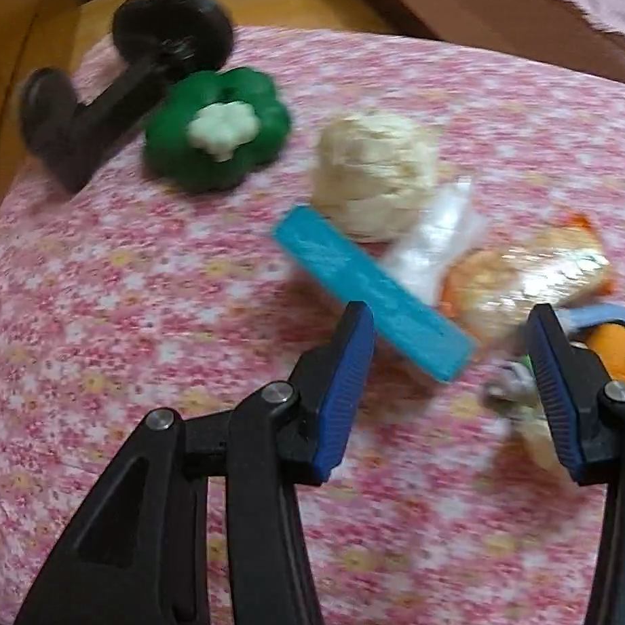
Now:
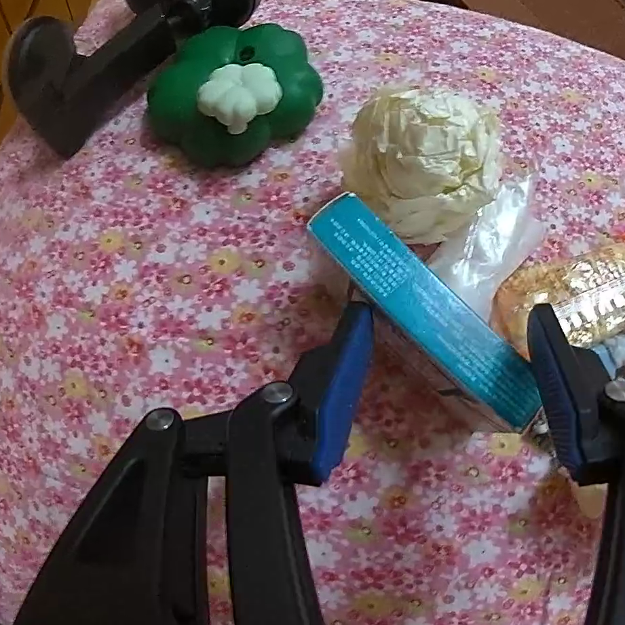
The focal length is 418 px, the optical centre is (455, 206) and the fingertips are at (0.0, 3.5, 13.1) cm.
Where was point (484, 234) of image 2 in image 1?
[429, 227]
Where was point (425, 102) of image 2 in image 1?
[370, 121]
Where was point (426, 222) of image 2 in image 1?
[379, 221]
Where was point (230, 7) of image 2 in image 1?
[209, 53]
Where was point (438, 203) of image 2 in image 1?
[385, 203]
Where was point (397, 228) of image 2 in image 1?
[354, 228]
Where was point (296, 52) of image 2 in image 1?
[267, 90]
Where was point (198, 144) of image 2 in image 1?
[190, 173]
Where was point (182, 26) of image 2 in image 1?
[169, 73]
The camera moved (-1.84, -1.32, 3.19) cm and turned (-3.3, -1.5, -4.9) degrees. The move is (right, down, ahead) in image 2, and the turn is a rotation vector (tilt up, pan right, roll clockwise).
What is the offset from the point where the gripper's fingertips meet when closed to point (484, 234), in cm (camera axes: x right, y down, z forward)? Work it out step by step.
Match in image 1: (429, 227)
Lens distortion: small
With the camera's turn undone = (429, 227) rotated by (3.3, 1.5, 4.9) degrees = (439, 201)
Shift in x = 439 - 484 = -45 px
Pixels from centre = 439 - 455 = -16 px
Depth = (focal length * move right - pixels from centre * move ahead) / shift = (418 * (-1.84) - (-16) * 3.19) / (-45) = (-769.12 - (-51.04)) / (-45) = -718.08 / (-45) = 16.0 cm
Right of the camera = (x - centre x) * depth / focal length = (484 - 455) * 16.0 / 418 = 1.1 cm
Down from the camera = (y - centre y) * depth / focal length = (234 - 206) * 16.0 / 418 = 1.1 cm
From the fingertips = (right, down, depth) - fingertips = (1.1, 1.1, 16.0) - (0.0, 3.5, 13.1) = (1.1, -2.4, 2.9) cm
Between the fingers? no
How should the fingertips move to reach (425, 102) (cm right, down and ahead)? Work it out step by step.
Match in image 1: (370, 121)
Lens distortion: too large to triangulate
Depth by eye: about 13.8 cm
Right of the camera = (x - centre x) * depth / focal length = (425 - 455) * 13.8 / 418 = -1.0 cm
Down from the camera = (y - centre y) * depth / focal length = (102 - 206) * 13.8 / 418 = -3.4 cm
From the fingertips = (right, down, depth) - fingertips = (-1.0, -3.4, 13.8) - (0.0, 3.5, 13.1) = (-1.0, -6.9, 0.7) cm
Between the fingers? no
